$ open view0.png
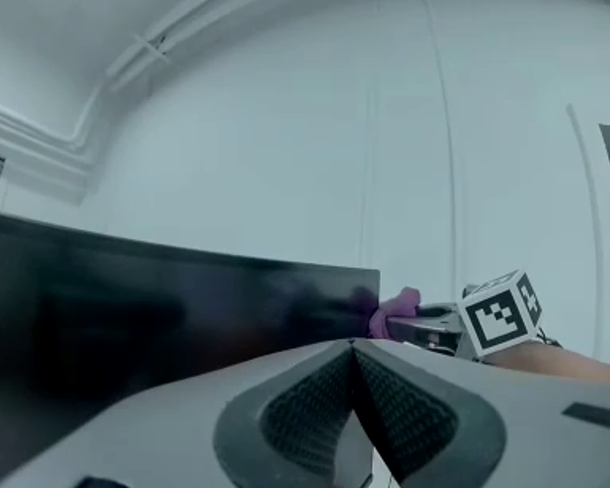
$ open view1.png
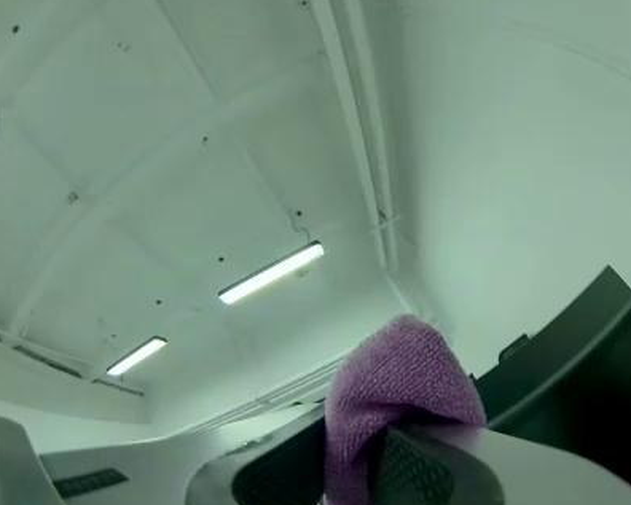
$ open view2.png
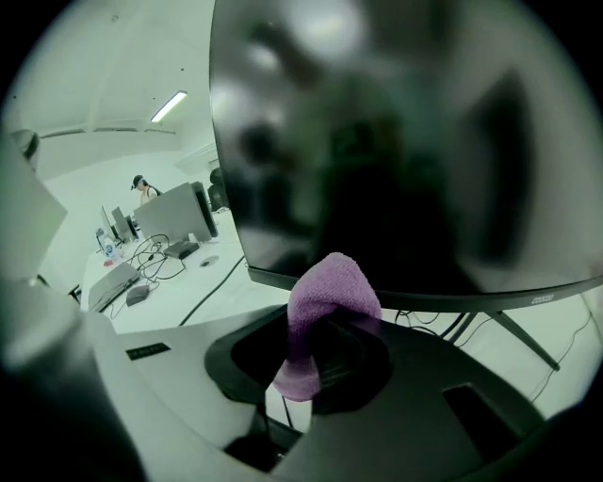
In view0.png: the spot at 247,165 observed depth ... 122.5 cm.
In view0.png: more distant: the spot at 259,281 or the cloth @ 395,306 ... The cloth @ 395,306.
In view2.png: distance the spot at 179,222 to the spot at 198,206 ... 20.0 cm.
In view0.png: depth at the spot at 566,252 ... 49.7 cm.
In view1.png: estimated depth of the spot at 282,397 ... 301.3 cm.
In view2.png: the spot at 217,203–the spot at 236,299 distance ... 124.2 cm.
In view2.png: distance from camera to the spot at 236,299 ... 28.4 cm.
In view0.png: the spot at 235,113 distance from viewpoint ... 136.2 cm.
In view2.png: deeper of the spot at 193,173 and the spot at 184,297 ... The spot at 193,173.
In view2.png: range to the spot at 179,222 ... 53.6 cm.
